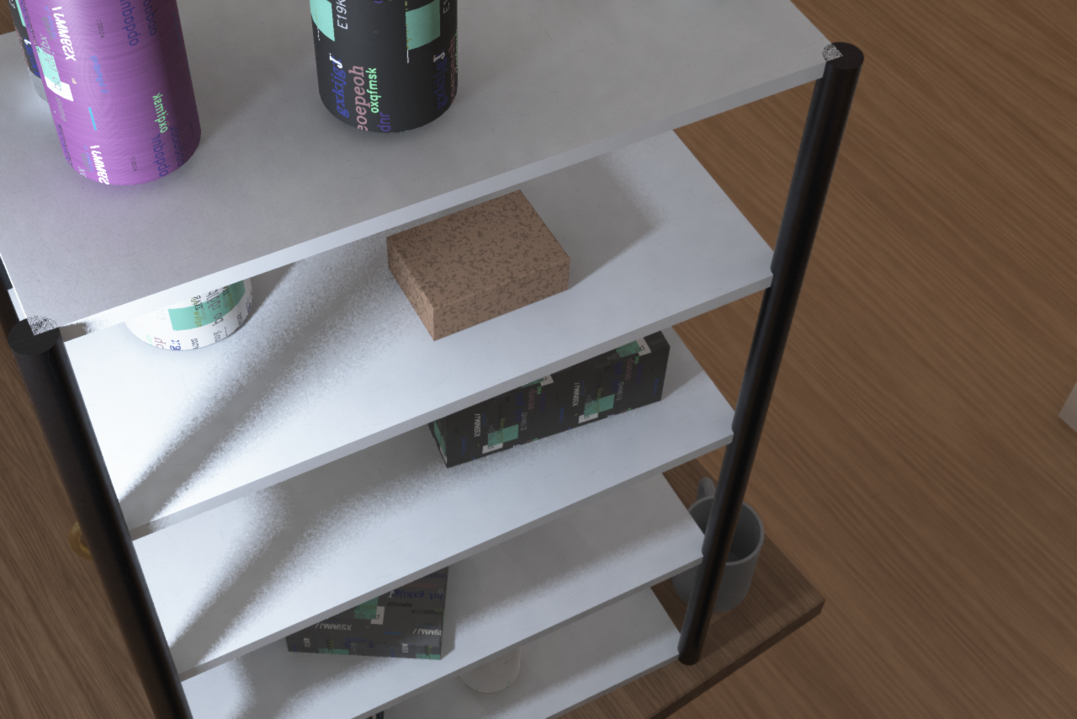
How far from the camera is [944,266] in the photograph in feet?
8.81

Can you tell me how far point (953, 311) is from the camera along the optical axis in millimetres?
2619

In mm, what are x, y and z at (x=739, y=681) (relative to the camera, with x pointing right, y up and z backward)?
(295, -474, -2158)

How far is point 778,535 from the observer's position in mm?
2316

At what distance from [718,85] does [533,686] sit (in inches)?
26.05

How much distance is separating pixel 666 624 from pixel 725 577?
0.233 ft

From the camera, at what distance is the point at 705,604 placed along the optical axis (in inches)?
46.69

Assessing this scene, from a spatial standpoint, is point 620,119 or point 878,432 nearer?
point 620,119

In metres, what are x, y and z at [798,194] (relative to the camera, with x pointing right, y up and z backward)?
(0.145, 0.092, -0.821)

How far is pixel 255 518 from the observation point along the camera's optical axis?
95.1 centimetres

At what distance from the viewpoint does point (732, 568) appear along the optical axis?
124.4 cm

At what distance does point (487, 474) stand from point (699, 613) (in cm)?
30.4

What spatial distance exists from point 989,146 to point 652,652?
1926 millimetres

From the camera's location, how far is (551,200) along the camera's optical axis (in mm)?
909

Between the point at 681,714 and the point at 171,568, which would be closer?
the point at 171,568

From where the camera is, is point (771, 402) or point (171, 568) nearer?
point (171, 568)

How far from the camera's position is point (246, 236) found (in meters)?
0.66
